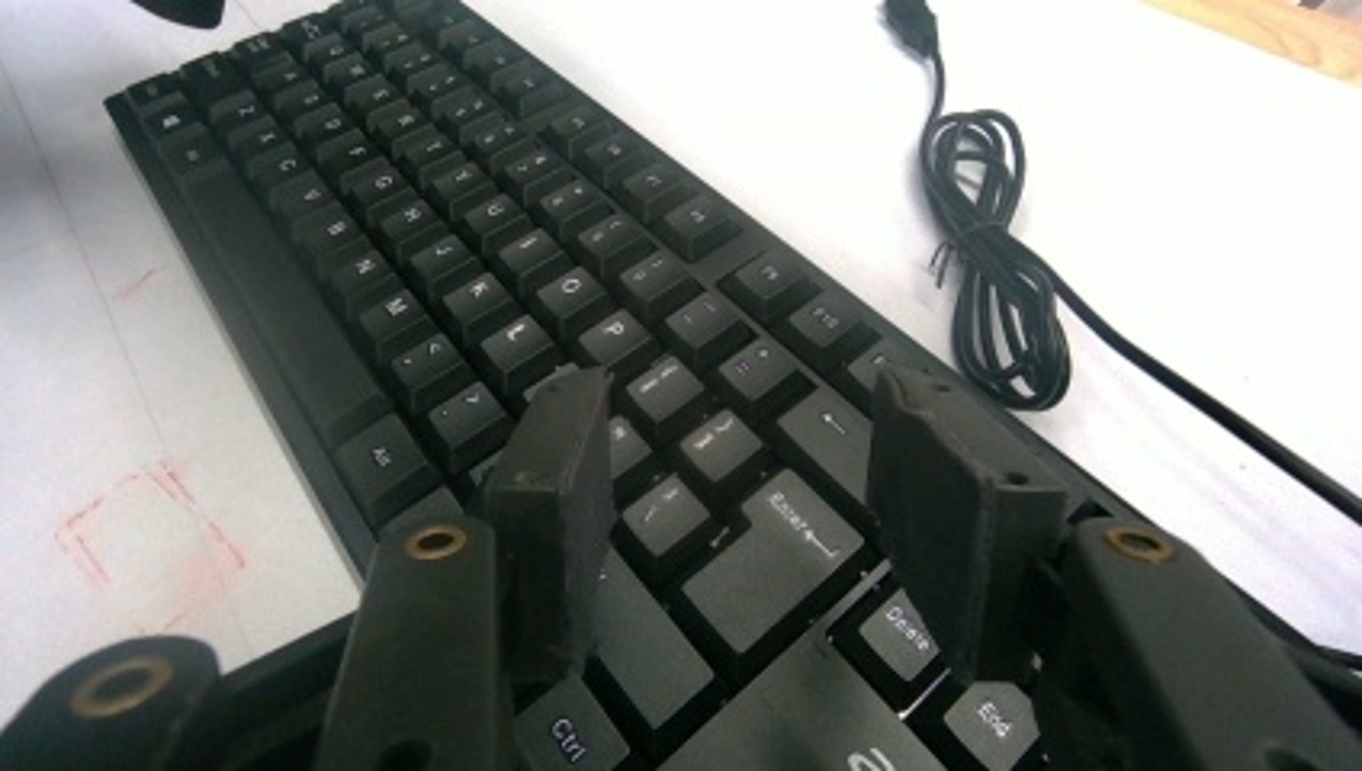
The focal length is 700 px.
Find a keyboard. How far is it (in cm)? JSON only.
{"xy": [451, 242], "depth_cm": 18.7}
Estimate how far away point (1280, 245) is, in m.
0.209
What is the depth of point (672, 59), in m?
0.274
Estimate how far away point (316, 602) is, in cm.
15.2
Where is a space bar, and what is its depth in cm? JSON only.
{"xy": [342, 399], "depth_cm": 16.1}
